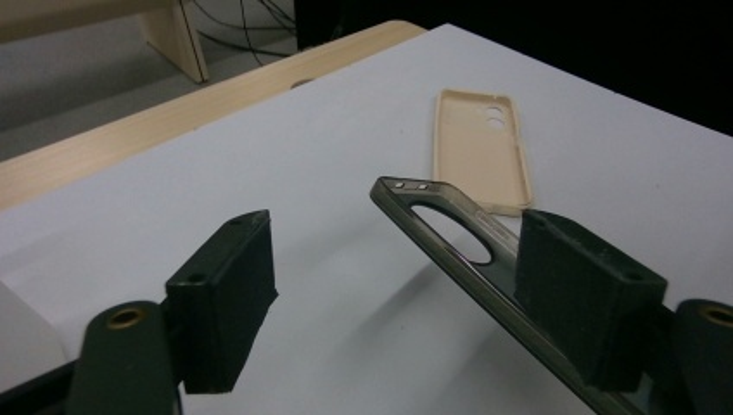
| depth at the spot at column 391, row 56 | 0.48 m. |
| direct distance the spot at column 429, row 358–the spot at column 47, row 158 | 0.39 m. |
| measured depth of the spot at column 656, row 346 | 0.07 m. |
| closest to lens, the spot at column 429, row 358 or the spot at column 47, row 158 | The spot at column 429, row 358. |
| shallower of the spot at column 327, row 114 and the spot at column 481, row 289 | The spot at column 481, row 289. |
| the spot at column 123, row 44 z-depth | 1.89 m. |
